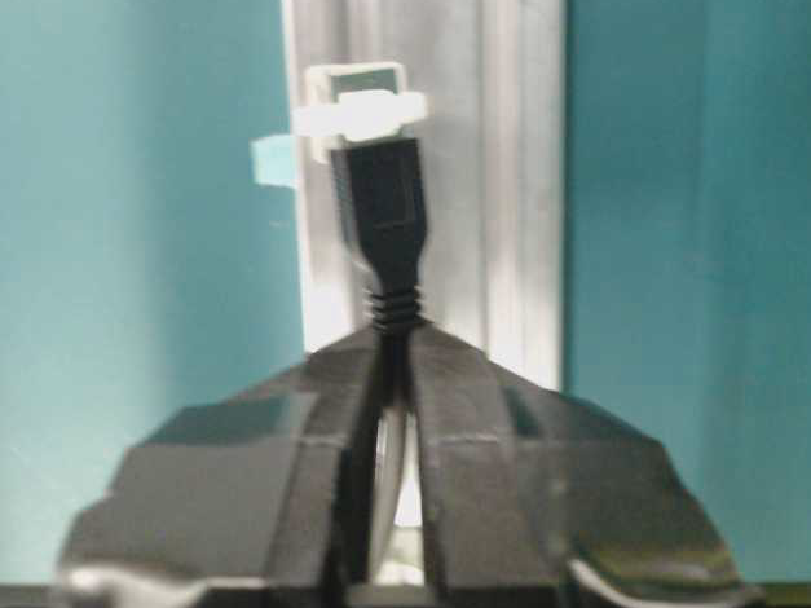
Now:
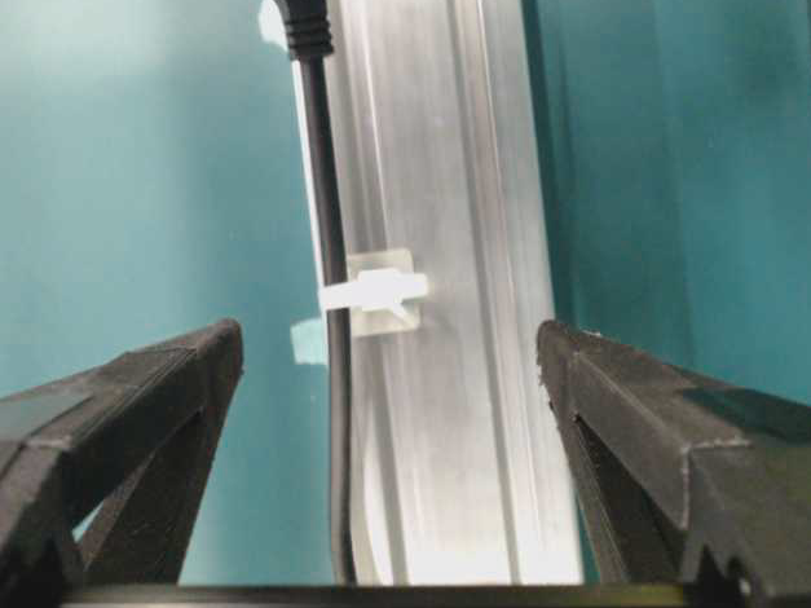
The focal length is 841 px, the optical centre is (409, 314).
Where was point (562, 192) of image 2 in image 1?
[579, 6]
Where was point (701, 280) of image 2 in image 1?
[720, 124]
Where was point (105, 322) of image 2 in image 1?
[34, 120]
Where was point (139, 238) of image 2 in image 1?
[74, 20]
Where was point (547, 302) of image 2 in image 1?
[555, 138]
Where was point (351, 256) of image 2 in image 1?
[331, 65]
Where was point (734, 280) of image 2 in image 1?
[755, 127]
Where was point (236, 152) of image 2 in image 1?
out of view
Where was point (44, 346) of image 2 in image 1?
out of view
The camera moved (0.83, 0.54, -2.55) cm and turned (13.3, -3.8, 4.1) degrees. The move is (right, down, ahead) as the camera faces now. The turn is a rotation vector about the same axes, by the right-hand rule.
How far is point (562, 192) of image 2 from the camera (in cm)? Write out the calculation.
Same point in image 1: (579, 6)
Lens distortion: small
Without the rotation = (579, 6) rotated by (-13.3, 3.8, -4.1) degrees = (612, 198)
Shift in x = 612 - 562 = 50 px
Pixels from centre = 612 - 409 = 203 px
Depth = (focal length * move right - pixels from centre * move ahead) / shift = (841 * 0.83 - 203 * (-2.55)) / 50 = (698.03 - (-517.65)) / 50 = 1215.68 / 50 = 24.3 cm
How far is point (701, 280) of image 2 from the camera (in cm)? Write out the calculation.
Same point in image 1: (720, 124)
Lens distortion: small
Without the rotation = (720, 124) rotated by (-13.3, 3.8, -4.1) degrees = (768, 296)
Shift in x = 768 - 701 = 67 px
Pixels from centre = 768 - 409 = 359 px
Depth = (focal length * move right - pixels from centre * move ahead) / shift = (841 * 0.83 - 359 * (-2.55)) / 67 = (698.03 - (-915.45)) / 67 = 1613.48 / 67 = 24.1 cm
